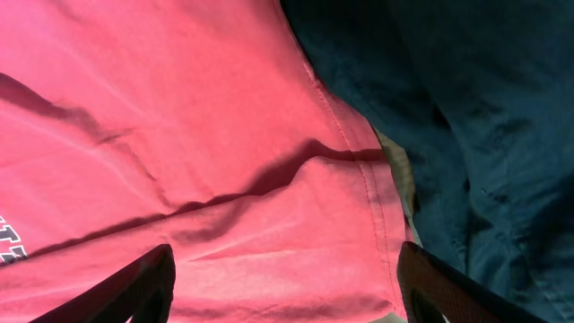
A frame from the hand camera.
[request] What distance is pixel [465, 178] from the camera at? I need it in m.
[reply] Approximately 0.159m.
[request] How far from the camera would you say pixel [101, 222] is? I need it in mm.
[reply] Approximately 234mm.
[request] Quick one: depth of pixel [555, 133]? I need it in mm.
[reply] Approximately 148mm.
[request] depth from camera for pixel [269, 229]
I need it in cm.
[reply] Approximately 21.5cm.
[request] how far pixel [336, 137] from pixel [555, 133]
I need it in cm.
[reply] Approximately 11.3cm.
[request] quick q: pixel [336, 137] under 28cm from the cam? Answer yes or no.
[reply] Yes.
